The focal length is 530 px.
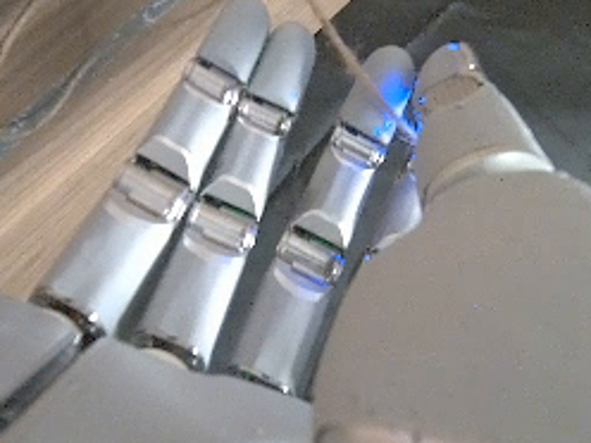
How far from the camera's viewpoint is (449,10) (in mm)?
583

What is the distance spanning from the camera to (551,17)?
597mm

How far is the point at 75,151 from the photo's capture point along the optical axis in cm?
30.7

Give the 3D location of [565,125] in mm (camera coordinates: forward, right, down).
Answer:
(571, 284, -92)

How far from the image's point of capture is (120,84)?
28.9 cm

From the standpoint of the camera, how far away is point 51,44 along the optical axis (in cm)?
21.4

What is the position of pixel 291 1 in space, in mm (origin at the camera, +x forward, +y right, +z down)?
(413, -3, -154)

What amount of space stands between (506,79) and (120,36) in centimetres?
44.4

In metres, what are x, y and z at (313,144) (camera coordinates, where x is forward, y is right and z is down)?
(0.528, 0.017, -0.069)

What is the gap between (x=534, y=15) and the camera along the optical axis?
595 millimetres

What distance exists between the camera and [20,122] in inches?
9.43

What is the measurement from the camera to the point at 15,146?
25.1cm

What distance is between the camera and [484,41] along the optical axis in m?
0.579
